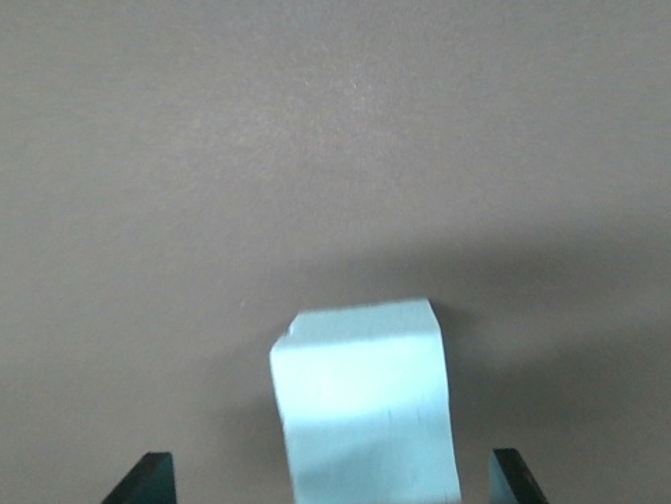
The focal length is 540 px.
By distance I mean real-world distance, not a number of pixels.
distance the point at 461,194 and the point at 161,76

134 mm

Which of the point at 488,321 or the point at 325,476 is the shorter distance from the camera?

the point at 325,476

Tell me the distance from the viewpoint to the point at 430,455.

174 mm

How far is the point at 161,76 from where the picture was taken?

232 mm

